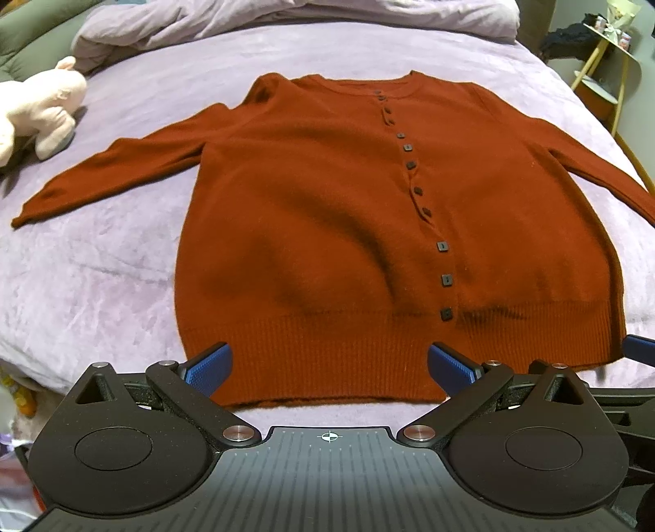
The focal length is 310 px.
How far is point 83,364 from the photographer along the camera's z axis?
8.84 inches

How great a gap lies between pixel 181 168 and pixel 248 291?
0.207m

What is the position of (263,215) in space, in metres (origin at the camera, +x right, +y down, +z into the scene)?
(-0.058, -0.052, 0.276)

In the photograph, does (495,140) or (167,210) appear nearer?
(167,210)

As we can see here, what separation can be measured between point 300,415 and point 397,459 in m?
0.178

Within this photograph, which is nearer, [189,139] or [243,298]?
[243,298]

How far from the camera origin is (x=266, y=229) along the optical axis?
26.8 cm

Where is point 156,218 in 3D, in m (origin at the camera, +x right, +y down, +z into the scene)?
(-0.192, -0.059, 0.304)

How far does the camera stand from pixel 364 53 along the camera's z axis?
0.524 meters

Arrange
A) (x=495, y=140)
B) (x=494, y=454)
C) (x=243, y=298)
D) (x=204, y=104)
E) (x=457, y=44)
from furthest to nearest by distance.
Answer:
(x=457, y=44) > (x=204, y=104) > (x=495, y=140) > (x=243, y=298) > (x=494, y=454)

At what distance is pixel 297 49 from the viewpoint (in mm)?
551

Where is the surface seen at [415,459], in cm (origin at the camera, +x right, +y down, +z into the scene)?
(1.8, 3.8, 5.2)

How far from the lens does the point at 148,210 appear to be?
311 millimetres

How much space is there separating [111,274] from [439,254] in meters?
0.330

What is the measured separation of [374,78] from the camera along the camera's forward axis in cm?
45.2

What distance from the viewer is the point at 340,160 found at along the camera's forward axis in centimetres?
31.7

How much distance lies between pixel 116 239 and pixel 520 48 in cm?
118.8

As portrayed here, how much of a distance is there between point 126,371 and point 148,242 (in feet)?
0.453

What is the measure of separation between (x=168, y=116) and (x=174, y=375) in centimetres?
50.6

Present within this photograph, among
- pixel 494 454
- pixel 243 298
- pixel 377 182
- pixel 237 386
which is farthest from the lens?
pixel 377 182

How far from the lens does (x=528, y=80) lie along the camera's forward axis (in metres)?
0.488

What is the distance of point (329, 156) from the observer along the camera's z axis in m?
0.319

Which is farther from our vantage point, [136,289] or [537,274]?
[136,289]
